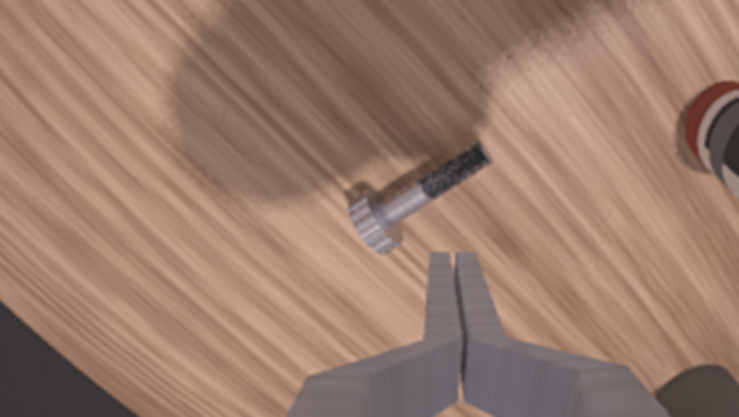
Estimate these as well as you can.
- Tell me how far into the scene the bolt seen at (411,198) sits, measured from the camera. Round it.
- ~25 cm.
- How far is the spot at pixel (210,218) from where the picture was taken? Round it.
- ~28 cm.
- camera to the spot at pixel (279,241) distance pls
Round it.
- ~29 cm.
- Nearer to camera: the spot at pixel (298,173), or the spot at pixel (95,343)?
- The spot at pixel (298,173).
